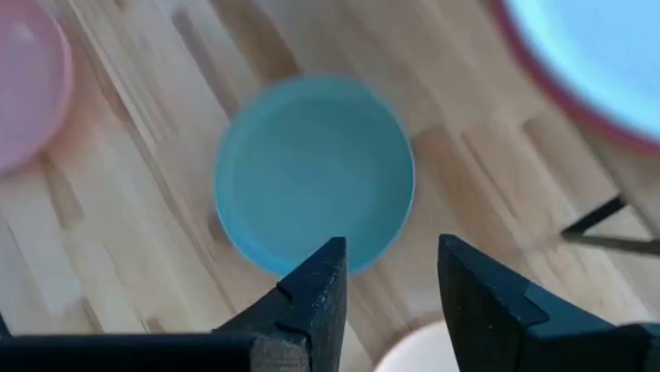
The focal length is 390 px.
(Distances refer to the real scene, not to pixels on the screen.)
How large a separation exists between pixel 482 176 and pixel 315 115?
0.166 m

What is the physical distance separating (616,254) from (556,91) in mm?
232

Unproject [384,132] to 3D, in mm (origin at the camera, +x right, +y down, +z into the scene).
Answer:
(51, -50, 355)

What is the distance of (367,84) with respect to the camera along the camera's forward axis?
369 millimetres

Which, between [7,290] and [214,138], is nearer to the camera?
[214,138]

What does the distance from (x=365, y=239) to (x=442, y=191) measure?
0.083 metres

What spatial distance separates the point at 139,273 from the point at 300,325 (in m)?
0.395

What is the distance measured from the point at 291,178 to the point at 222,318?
150mm

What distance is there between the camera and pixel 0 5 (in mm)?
463

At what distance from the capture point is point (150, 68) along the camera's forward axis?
418 mm

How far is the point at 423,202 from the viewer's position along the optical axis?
35.0cm

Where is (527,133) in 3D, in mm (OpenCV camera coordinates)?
(178, -47, 335)

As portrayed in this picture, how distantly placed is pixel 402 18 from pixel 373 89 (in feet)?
0.242

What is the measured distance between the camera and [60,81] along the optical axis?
0.439 metres

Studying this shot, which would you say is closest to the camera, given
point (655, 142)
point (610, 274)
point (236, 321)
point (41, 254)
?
point (236, 321)

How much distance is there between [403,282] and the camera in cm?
34.8

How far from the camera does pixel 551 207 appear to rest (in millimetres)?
326

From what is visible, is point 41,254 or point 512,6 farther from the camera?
point 41,254

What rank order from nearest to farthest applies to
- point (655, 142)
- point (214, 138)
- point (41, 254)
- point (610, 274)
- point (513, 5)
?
1. point (655, 142)
2. point (513, 5)
3. point (610, 274)
4. point (214, 138)
5. point (41, 254)

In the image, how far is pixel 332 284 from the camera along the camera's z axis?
0.076 metres

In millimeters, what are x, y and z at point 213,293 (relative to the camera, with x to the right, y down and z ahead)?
(-112, 104, 384)

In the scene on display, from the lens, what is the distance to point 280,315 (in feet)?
0.209

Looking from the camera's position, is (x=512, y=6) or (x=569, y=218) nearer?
(x=512, y=6)
